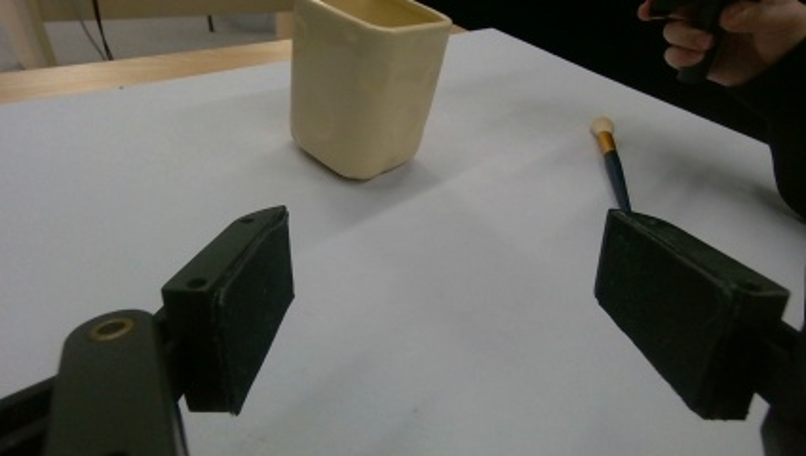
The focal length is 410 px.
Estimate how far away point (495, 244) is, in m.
0.286
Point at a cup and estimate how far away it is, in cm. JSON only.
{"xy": [367, 86], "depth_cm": 25.0}
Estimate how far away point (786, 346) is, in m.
0.066
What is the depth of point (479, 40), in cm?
63.1
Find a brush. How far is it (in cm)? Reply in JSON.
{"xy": [614, 160], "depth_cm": 39.9}
